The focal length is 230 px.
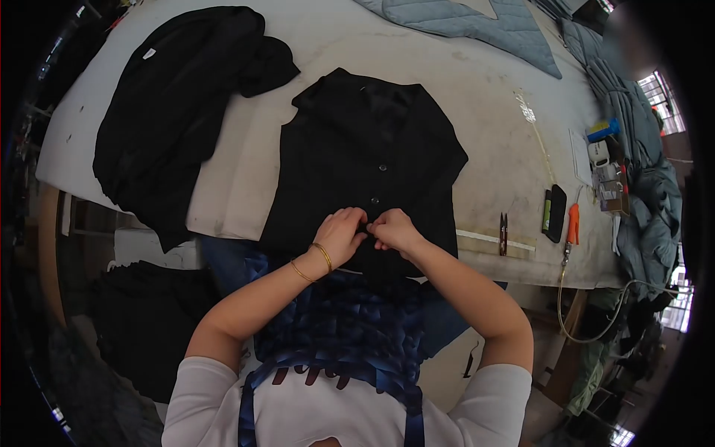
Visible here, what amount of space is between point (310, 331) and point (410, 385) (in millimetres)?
234

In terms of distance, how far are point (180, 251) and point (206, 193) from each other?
0.720 ft

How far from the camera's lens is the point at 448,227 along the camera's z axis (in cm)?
43.8

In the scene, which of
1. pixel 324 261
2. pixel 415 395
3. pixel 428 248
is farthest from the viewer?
pixel 324 261

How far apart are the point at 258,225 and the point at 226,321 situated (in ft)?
0.673

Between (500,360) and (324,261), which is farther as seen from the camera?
(324,261)

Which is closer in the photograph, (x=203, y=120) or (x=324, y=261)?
(x=324, y=261)

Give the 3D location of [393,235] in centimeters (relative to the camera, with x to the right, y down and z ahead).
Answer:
(6.4, 1.2, 35.2)

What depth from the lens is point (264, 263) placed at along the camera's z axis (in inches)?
18.99

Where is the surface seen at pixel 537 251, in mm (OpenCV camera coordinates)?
(501, 65, 464)

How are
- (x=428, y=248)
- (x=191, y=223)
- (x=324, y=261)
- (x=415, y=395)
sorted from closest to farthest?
(x=415, y=395) → (x=428, y=248) → (x=324, y=261) → (x=191, y=223)

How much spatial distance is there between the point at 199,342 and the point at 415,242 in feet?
1.157

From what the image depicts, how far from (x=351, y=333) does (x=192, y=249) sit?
0.456m

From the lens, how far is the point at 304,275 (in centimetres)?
34.4

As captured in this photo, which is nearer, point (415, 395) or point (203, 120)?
point (415, 395)

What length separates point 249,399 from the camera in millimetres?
175

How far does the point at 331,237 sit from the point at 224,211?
0.785ft

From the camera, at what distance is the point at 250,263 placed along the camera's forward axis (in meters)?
0.462

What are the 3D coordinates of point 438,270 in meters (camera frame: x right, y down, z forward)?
(0.124, 0.061, 0.309)

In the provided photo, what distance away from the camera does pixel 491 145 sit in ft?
1.546

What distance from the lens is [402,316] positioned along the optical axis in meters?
0.485

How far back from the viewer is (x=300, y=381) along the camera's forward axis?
204 mm

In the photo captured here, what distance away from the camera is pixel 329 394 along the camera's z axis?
0.644 feet
